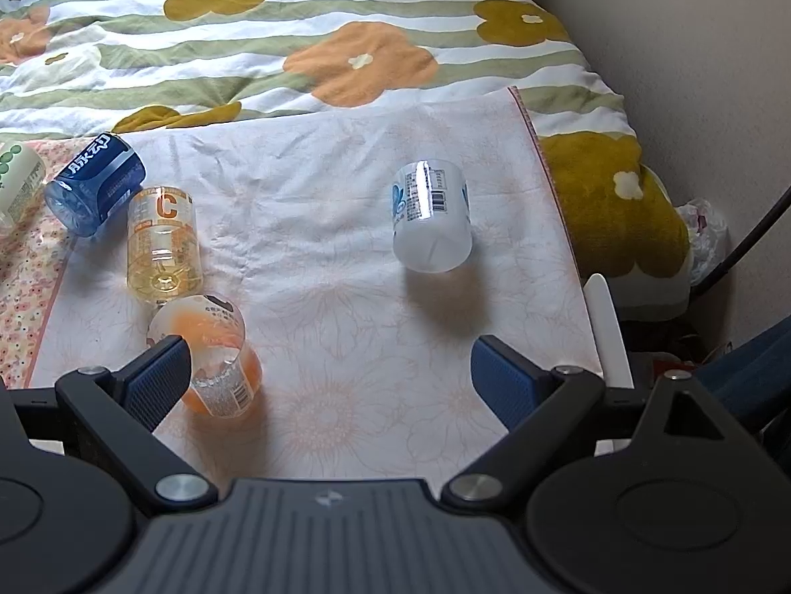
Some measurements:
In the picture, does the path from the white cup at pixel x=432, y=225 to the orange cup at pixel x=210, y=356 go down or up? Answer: down
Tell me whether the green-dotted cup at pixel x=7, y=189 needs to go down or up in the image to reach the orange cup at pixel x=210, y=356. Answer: down
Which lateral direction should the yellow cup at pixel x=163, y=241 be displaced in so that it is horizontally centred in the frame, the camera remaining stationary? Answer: right
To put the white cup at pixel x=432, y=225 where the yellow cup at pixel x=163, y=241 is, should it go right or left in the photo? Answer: left
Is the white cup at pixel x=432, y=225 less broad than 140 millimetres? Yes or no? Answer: yes
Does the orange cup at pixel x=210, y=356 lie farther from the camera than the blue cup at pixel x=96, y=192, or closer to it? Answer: closer
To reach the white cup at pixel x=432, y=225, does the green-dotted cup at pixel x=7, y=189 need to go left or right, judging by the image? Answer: right
